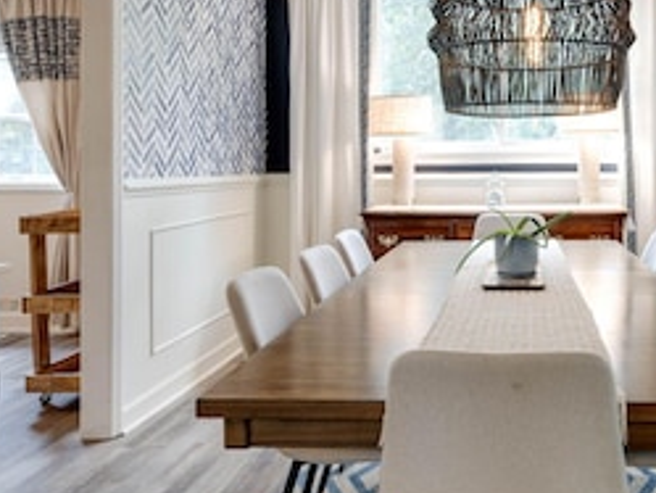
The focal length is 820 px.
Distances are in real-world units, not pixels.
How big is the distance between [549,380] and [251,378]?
0.62m

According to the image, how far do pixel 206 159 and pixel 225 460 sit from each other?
176cm

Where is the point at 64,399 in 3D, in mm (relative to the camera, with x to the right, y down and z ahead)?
(-1217, 712, 4352)

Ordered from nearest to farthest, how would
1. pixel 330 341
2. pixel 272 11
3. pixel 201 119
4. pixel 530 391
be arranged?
pixel 530 391 → pixel 330 341 → pixel 201 119 → pixel 272 11

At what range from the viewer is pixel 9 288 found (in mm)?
5844

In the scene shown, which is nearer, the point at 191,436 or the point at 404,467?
the point at 404,467

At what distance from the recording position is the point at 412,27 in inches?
206

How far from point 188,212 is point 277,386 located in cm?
278

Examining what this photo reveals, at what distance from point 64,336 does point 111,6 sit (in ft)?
9.47

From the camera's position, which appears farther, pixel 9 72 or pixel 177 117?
pixel 9 72

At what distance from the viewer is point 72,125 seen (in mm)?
5473

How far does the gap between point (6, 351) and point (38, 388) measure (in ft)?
4.76

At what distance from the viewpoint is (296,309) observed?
95.5 inches

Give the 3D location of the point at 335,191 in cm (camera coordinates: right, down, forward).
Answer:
(7, -35, 511)

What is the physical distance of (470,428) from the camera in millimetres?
1319

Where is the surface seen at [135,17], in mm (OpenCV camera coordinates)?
(-804, -998, 3664)

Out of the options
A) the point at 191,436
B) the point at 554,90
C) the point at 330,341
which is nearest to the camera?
the point at 330,341

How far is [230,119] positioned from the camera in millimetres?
4768

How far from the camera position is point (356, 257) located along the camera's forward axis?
11.2ft

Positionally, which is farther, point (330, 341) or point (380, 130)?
point (380, 130)

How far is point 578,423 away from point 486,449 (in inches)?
6.1

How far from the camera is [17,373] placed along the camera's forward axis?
4.85 meters

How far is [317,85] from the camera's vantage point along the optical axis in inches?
201
